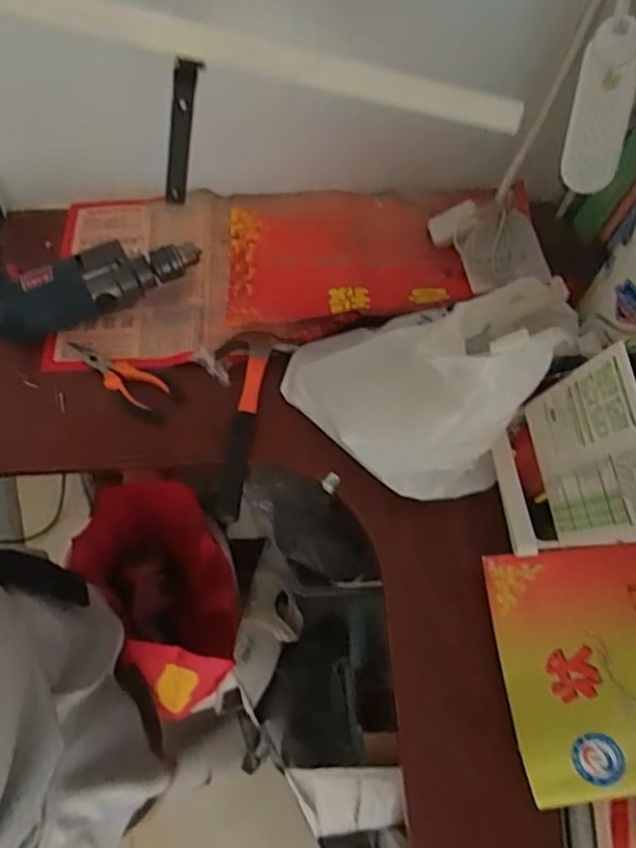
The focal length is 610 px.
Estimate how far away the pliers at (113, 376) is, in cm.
73.5
